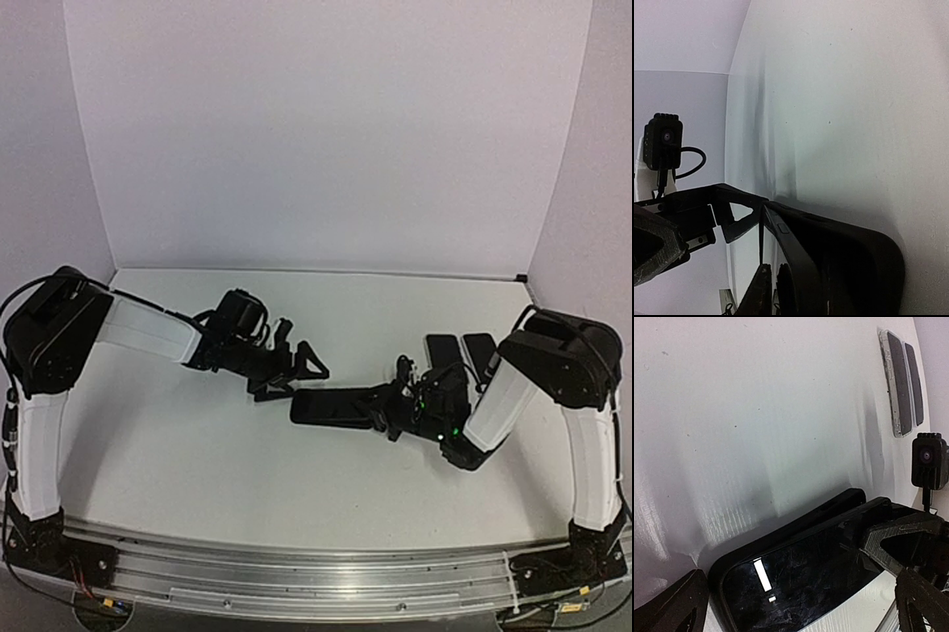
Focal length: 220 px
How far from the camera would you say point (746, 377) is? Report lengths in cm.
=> Point (746, 377) appears at a camera distance of 11.1 centimetres.
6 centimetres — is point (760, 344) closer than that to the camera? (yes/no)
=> No.
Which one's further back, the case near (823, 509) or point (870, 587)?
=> Measured from the camera, the farther of the case near (823, 509) and point (870, 587) is point (870, 587).
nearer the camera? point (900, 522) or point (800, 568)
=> Of point (800, 568) and point (900, 522), the one nearer the lens is point (800, 568).
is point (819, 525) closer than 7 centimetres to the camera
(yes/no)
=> No.
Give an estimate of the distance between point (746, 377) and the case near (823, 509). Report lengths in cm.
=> Between point (746, 377) and the case near (823, 509), the distance is 10.2 centimetres.
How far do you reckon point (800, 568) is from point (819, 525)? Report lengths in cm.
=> Point (800, 568) and point (819, 525) are 2.9 centimetres apart.
